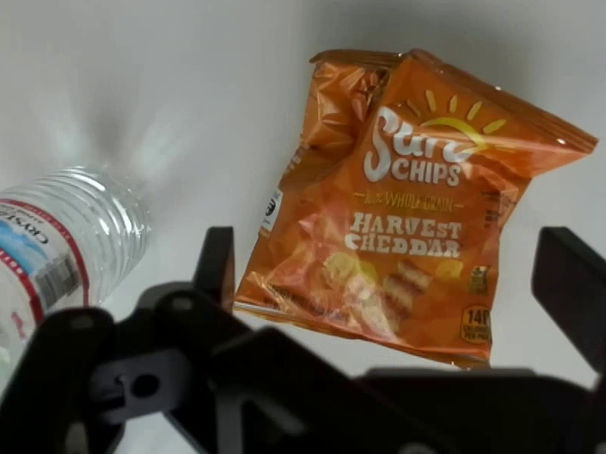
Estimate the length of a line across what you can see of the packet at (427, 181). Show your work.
Physical span ~ 13.4 cm
Endpoints: (376, 341), (463, 71)
Span in pixels = sqrt((463 - 376)**2 + (341 - 71)**2) = 284 px
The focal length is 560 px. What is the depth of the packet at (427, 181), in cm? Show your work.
Distance = focal length * physical span / span in pixels = 560 * 13.4 / 284 = 26.4 cm
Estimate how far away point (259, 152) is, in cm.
29.4
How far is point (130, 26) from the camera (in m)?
0.28
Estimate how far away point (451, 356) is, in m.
0.28
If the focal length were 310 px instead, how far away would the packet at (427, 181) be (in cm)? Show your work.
Distance = focal length * physical span / span in pixels = 310 * 13.4 / 284 = 14.6 cm
